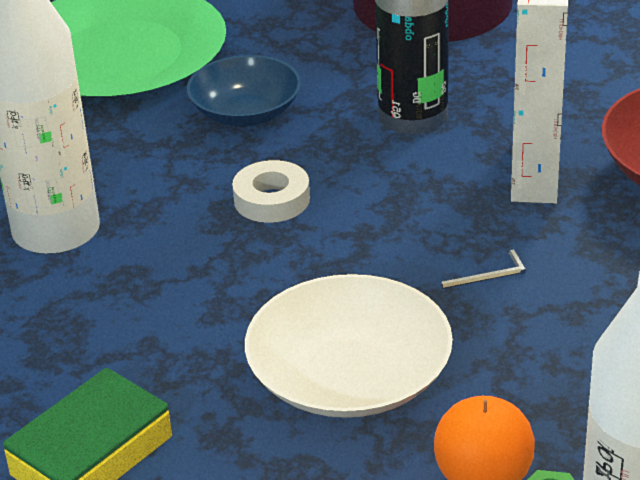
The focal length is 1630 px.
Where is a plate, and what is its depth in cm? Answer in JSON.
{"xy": [139, 42], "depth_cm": 164.0}
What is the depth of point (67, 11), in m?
1.68
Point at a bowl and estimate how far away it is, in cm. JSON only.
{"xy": [244, 89], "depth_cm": 155.8}
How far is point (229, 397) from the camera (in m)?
1.22
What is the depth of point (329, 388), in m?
1.22
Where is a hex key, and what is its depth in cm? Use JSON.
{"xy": [488, 275], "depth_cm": 131.7}
